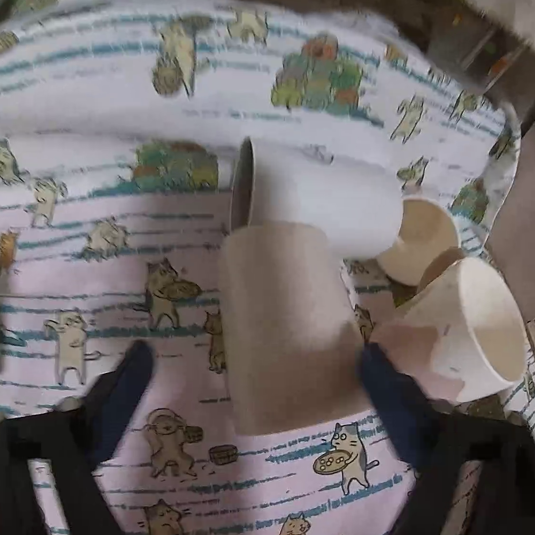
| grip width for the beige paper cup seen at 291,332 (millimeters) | 65 |
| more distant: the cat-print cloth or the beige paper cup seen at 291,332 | cat-print cloth |
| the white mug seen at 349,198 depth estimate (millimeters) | 174 |
